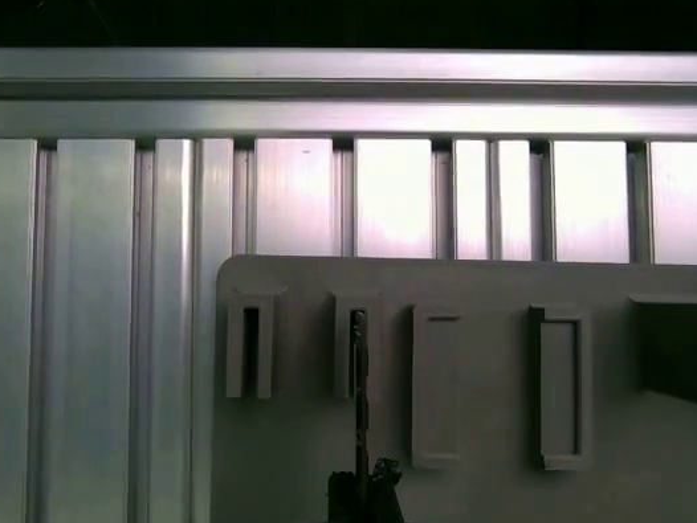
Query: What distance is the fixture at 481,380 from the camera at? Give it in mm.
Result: Around 201 millimetres
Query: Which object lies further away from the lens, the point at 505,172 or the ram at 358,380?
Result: The point at 505,172
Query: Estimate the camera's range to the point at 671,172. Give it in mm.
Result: Around 218 millimetres
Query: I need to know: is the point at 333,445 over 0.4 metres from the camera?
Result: No
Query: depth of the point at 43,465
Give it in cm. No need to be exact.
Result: Around 20 centimetres
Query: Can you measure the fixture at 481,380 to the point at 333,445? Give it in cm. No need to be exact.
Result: Around 6 centimetres
